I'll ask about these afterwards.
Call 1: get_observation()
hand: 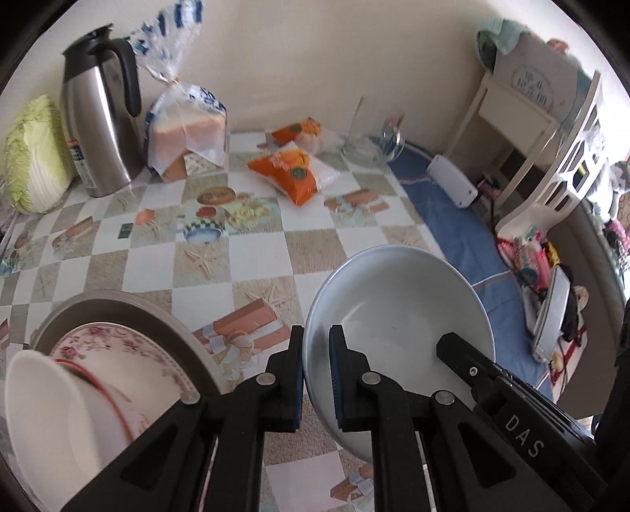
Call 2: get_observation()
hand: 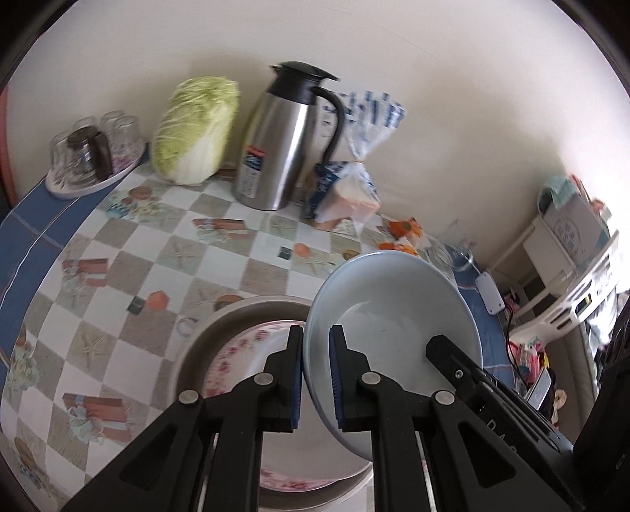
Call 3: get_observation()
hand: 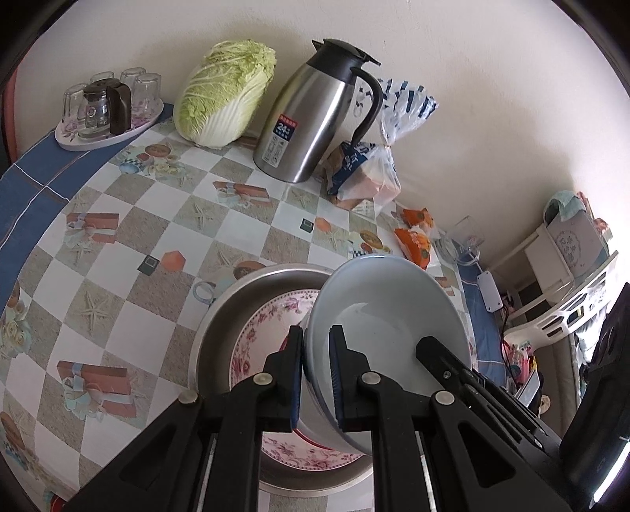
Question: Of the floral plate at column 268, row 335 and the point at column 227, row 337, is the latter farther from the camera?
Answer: no

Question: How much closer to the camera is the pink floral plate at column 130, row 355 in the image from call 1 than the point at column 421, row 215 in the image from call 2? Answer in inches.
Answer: 18.0

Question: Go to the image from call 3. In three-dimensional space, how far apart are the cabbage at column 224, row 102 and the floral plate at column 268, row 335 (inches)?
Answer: 13.6

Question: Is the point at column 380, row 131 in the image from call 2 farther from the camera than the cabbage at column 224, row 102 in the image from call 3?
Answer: yes

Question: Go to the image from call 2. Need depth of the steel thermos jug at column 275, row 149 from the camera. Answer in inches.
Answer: 14.2

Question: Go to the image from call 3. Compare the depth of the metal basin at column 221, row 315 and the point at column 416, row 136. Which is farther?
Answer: point at column 416, row 136

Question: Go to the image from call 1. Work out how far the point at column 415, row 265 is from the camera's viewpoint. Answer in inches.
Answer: 5.4

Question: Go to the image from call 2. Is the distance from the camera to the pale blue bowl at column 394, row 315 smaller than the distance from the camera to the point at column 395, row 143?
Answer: yes

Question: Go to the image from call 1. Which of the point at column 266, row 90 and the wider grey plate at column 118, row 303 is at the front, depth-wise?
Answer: wider grey plate at column 118, row 303

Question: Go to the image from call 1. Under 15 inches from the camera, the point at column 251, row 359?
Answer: yes

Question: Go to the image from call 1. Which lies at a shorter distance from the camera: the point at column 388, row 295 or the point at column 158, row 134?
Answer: point at column 388, row 295

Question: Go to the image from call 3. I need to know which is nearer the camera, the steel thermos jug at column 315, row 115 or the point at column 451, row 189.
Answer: steel thermos jug at column 315, row 115

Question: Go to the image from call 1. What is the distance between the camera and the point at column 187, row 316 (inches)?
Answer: 8.5

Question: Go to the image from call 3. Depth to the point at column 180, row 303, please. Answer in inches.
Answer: 9.3

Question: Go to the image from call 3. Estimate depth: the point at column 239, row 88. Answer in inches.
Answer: 10.9

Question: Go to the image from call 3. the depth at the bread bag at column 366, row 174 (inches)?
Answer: 15.0

